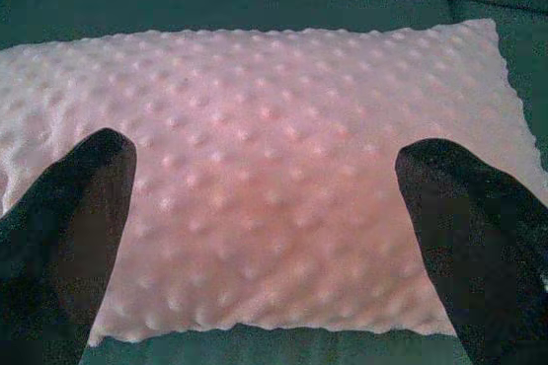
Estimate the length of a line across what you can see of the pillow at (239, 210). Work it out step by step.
Actual size ≈ 17.9 cm
Edge pixels: (234, 31), (243, 323)
Size in pixels = √((243 - 234)² + (323 - 31)²) = 292 px
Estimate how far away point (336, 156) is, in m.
0.199
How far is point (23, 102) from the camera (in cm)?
22.0
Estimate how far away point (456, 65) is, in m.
0.258
